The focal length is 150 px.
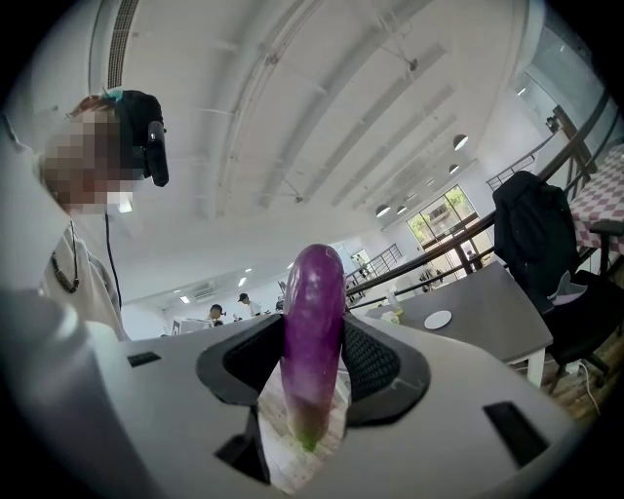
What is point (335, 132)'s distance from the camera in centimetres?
275.8

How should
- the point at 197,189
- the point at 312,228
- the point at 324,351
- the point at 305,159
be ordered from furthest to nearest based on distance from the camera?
the point at 312,228 > the point at 305,159 > the point at 197,189 > the point at 324,351

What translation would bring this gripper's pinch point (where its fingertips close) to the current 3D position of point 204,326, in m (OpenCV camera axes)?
(-0.188, 0.094, 0.107)

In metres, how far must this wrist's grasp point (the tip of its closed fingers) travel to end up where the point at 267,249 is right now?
3.379

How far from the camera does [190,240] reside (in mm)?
2375

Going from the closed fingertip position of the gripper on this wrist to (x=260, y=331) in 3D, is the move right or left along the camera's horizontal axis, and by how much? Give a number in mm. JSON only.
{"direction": "left", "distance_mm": 23}

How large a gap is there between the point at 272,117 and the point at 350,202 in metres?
4.457

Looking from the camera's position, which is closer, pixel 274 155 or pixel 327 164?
pixel 274 155

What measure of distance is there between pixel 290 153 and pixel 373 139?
94.72 inches

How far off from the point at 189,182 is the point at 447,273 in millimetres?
3548

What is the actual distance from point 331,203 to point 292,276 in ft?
18.710

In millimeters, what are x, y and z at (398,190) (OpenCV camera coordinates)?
(3995, -2534, 6019)

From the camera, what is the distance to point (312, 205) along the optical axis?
5.008 metres

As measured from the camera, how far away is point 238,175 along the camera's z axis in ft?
8.227

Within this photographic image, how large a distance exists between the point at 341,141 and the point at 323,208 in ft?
7.939

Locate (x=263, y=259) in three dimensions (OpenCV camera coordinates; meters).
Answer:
(-1.056, 0.317, 3.151)

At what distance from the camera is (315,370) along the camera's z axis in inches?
3.50

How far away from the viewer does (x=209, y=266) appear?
240.3 centimetres

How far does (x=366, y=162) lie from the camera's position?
4.129m

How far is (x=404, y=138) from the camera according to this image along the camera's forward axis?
10.845ft

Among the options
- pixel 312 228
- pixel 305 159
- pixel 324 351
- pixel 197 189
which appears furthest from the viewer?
pixel 312 228

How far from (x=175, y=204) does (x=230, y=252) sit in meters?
1.409

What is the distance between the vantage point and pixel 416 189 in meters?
5.607

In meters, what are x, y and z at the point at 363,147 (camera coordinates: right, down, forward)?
(1.388, -2.638, 3.440)

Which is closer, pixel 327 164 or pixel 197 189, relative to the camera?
pixel 197 189

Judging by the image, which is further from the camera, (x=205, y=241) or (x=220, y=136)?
(x=205, y=241)

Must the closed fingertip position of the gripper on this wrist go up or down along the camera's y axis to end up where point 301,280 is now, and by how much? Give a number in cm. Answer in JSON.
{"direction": "up", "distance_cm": 2.9}
